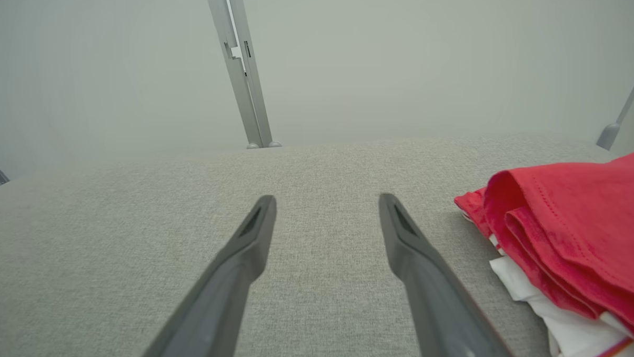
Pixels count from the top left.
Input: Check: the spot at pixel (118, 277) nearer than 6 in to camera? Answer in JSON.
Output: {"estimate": false}
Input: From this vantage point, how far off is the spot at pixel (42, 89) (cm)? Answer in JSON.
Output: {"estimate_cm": 71.7}
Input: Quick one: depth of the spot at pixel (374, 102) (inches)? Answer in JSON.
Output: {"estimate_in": 26.4}
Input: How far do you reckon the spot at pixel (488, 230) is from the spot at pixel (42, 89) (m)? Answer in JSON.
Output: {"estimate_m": 1.102}
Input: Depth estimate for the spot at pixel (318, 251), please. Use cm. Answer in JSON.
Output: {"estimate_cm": 22.8}
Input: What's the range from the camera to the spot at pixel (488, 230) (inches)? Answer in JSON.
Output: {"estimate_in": 7.6}
